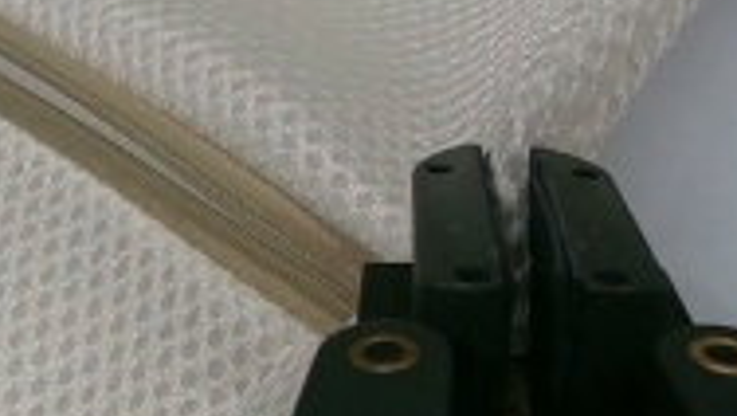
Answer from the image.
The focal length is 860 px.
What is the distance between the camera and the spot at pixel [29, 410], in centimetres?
Roughly 11.1 cm.

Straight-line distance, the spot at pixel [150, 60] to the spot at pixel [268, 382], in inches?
Roughly 2.2 in.

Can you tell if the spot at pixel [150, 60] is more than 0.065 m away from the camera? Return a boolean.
True

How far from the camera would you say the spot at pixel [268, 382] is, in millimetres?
Roughly 107 mm.

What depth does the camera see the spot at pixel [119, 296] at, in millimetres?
Roughly 118 mm.

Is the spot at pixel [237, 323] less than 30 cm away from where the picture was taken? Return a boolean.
True

